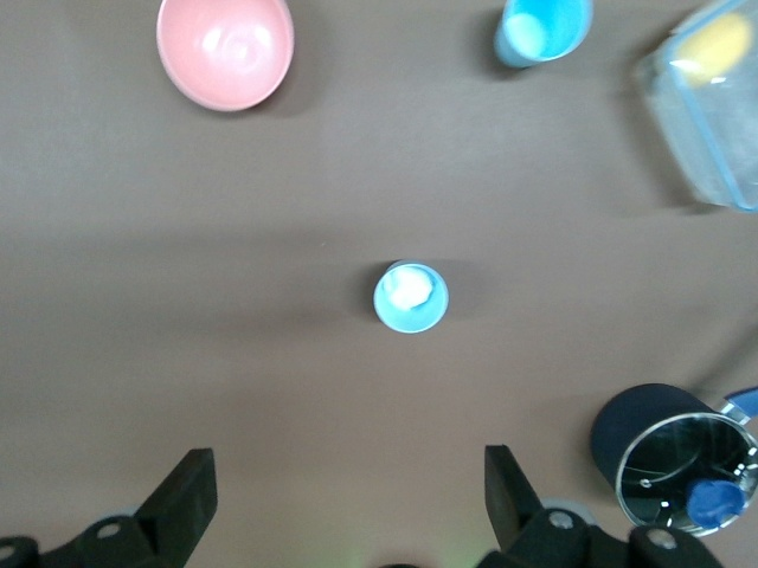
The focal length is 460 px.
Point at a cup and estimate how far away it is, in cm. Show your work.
Pixel: (538, 30)
Edges: (496, 34), (586, 34)
Span in pixels = 586 - 496 = 90 px
Real span ≈ 8.9 cm
Distance = focal length × real span / span in pixels = 460 × 8.9 / 90 = 45.5 cm
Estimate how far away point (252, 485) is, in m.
0.643
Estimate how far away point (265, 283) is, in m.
0.572
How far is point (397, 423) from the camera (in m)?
0.618
